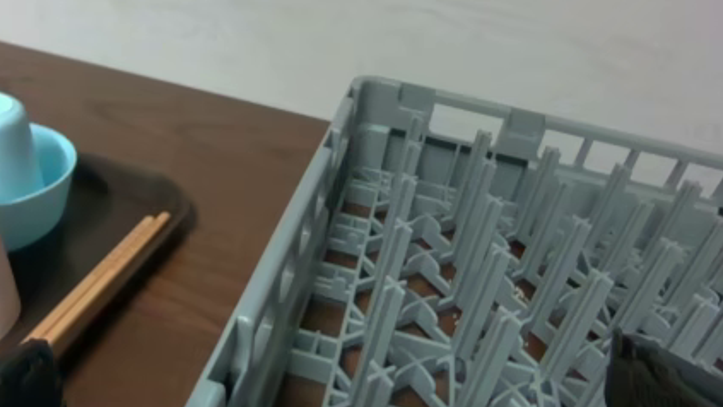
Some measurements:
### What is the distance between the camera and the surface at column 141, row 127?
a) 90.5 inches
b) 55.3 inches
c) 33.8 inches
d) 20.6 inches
d

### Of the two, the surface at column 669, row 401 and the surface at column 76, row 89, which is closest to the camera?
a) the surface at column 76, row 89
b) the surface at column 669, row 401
b

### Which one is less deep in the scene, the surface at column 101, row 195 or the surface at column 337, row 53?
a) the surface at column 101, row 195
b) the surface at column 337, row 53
a

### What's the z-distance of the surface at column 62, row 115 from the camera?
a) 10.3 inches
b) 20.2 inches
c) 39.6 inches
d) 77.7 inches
b

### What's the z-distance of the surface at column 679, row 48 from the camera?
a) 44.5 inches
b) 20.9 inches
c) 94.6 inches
b

